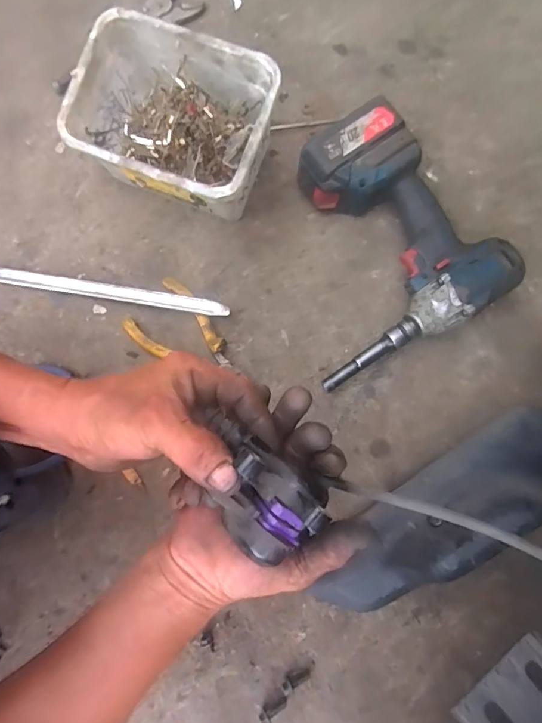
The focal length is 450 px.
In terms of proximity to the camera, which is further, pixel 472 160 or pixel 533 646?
pixel 472 160

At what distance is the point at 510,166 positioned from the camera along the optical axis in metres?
0.555

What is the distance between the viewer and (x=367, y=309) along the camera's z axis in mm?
511

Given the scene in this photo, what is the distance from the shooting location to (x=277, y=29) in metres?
0.601

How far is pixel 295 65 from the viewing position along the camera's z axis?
1.888ft

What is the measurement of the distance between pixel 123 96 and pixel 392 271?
1.176ft

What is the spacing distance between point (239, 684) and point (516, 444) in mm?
357

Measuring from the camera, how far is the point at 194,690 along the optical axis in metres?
0.425

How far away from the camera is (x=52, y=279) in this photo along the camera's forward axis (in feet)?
1.644

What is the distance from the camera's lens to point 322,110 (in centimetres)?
56.2

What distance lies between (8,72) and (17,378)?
0.535m

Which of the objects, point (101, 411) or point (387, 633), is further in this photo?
point (387, 633)

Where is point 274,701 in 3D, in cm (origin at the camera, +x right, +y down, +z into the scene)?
(0.3, 32.6, 42.1)

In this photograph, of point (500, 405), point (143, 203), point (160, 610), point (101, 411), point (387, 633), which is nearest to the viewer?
point (101, 411)

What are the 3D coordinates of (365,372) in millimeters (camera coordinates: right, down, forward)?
(104, 13, 495)

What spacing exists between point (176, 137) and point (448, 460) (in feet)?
1.437

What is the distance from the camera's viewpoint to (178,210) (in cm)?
53.0

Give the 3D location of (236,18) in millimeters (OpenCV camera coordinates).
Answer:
(-46, -451, 606)

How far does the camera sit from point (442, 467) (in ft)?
1.478

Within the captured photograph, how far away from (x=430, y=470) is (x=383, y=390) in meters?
0.096

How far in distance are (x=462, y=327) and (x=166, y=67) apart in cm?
42.1

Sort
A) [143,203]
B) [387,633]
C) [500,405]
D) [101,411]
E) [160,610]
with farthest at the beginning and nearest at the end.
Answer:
[143,203], [500,405], [387,633], [160,610], [101,411]
